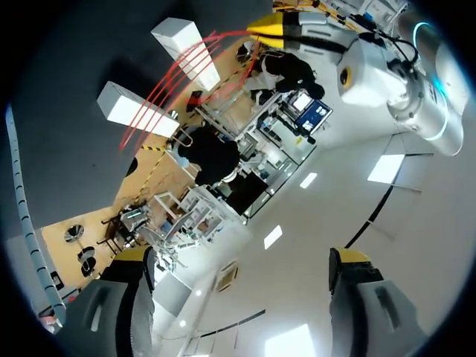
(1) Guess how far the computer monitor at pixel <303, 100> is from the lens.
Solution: The computer monitor at pixel <303, 100> appears at a camera distance of 217.4 cm.
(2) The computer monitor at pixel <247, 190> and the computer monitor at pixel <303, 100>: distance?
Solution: The distance from the computer monitor at pixel <247, 190> to the computer monitor at pixel <303, 100> is 172.6 cm.
